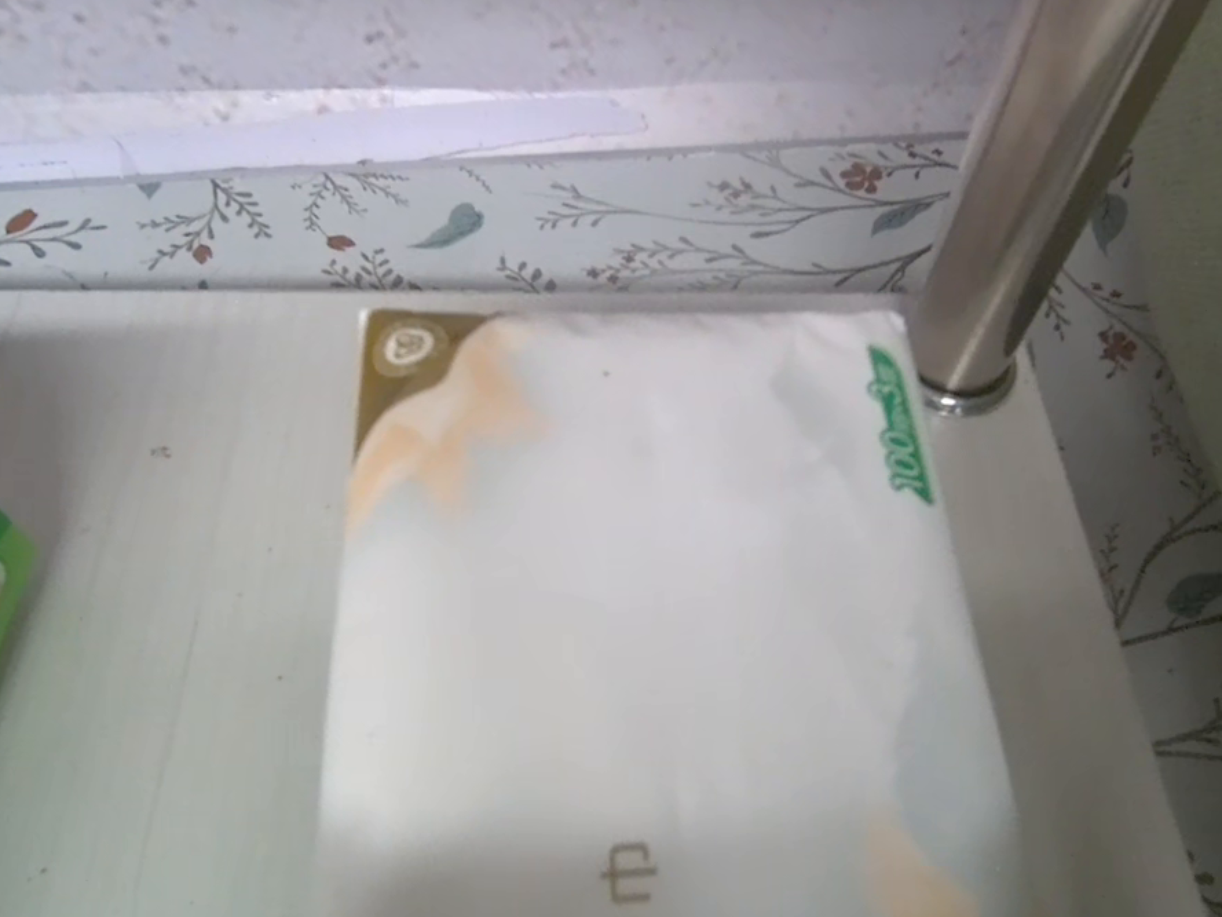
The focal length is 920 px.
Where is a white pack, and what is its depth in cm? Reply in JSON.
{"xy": [659, 640], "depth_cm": 11.3}
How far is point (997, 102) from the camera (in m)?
0.167
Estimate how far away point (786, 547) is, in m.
0.122
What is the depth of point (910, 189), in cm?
35.1
